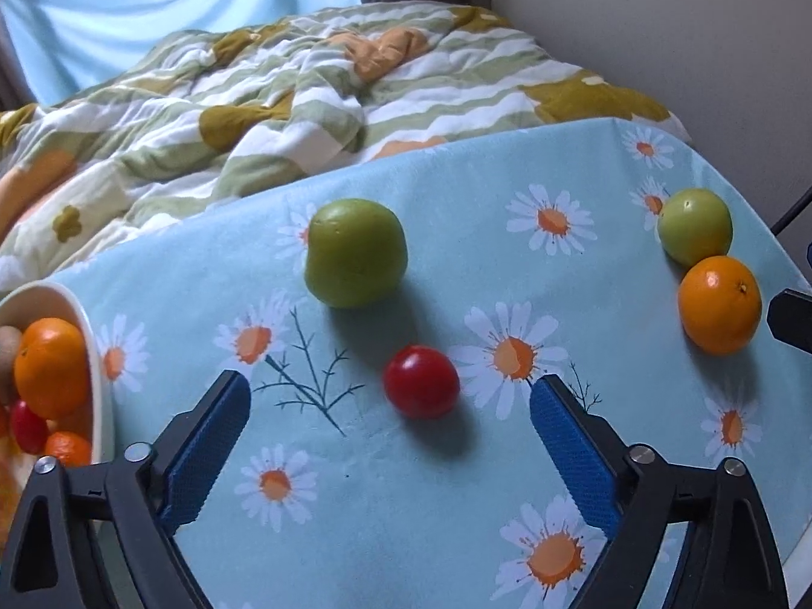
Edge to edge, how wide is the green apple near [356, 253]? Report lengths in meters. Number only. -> 0.046
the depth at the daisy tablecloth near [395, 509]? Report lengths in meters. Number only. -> 0.138
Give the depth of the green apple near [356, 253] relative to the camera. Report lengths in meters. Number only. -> 0.161
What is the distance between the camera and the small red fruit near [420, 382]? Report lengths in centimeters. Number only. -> 14.7
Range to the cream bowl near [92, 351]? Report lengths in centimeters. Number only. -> 14.1
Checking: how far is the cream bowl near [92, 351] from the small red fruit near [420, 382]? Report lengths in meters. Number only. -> 0.164
